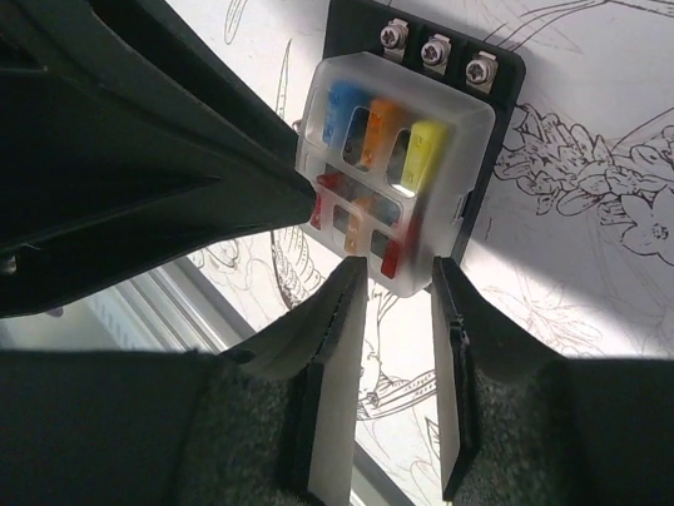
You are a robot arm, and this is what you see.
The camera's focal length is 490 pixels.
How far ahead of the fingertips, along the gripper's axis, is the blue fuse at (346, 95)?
3.2 centimeters.
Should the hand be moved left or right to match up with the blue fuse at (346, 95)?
Left.
